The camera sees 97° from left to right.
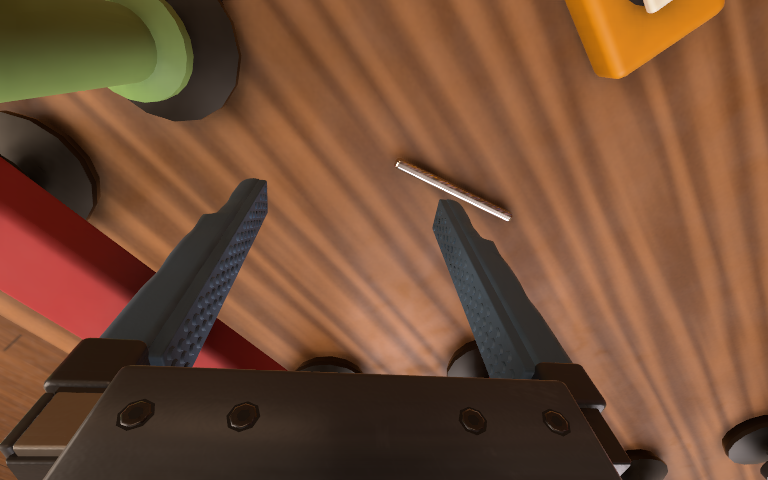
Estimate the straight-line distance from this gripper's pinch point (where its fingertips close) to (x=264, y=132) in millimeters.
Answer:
182

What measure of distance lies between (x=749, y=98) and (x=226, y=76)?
440mm

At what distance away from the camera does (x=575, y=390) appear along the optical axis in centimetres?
7.7

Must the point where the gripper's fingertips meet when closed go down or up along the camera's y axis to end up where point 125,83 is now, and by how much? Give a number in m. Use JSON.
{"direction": "up", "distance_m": 0.077}

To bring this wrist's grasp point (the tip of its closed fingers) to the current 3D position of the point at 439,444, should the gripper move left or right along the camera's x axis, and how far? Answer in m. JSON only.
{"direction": "right", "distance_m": 0.023}

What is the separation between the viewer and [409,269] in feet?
1.242

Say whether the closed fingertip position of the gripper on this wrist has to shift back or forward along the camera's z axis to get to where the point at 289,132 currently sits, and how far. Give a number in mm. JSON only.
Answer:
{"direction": "forward", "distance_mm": 138}

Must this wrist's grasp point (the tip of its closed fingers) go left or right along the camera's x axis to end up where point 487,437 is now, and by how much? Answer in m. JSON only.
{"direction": "right", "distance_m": 0.031}

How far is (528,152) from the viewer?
12.51 inches

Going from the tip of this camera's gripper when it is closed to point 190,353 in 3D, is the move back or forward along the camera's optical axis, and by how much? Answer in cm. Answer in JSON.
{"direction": "back", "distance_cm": 8.1}

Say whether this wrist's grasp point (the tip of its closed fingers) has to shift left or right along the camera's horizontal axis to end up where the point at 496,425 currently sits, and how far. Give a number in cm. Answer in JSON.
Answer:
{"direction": "right", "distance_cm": 3.3}

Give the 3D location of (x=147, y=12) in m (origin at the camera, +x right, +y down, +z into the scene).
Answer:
(-0.142, -0.137, 0.207)

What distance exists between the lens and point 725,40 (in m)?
0.277

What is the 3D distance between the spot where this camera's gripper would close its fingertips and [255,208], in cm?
4.7

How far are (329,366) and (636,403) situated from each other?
45.1 centimetres

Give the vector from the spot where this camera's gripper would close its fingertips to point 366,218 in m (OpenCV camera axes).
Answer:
(-0.003, -0.005, 0.180)

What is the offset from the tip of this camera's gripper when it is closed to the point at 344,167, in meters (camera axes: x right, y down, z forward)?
(-0.022, -0.051, 0.154)

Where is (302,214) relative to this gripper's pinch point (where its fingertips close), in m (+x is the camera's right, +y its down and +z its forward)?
(-0.067, -0.009, 0.177)

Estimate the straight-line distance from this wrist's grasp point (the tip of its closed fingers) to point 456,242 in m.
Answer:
0.055

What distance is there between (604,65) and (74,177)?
0.445 m
